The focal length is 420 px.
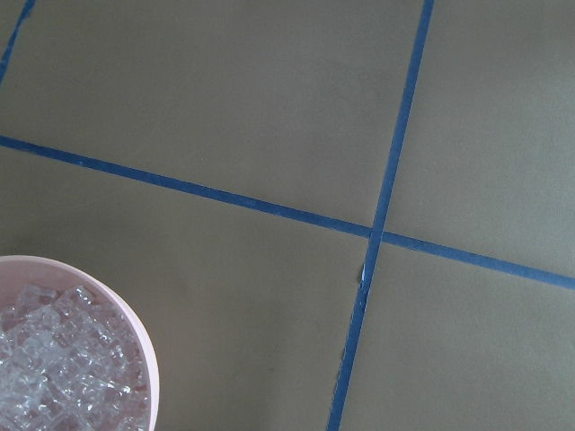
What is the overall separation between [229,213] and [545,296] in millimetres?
297

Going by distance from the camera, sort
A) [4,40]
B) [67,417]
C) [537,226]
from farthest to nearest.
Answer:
1. [4,40]
2. [537,226]
3. [67,417]

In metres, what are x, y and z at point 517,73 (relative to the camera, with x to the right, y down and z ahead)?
(0.227, -0.140, 0.411)

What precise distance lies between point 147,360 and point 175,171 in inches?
7.21

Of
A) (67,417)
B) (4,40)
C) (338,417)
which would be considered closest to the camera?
(67,417)

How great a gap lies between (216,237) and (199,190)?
48 millimetres

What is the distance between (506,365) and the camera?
36.3cm

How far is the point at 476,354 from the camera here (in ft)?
1.20

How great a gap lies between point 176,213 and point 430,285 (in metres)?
0.24

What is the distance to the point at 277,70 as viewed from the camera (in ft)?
1.36

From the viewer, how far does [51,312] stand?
33.0 centimetres

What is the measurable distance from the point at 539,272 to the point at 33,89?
20.34 inches

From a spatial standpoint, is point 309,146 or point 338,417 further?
point 309,146

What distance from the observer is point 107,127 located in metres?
0.41

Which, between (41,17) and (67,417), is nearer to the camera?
(67,417)

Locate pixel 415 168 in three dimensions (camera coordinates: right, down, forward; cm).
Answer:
(12.1, -4.4, 39.5)

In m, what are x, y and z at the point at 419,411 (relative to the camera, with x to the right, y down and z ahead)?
(0.112, 0.170, 0.357)

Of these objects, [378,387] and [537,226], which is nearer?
[378,387]

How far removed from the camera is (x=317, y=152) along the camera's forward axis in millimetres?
400

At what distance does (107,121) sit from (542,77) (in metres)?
0.43

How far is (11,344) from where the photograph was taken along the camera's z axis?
1.055 ft

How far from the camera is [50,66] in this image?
0.42 meters

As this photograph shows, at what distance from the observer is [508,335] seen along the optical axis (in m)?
0.37
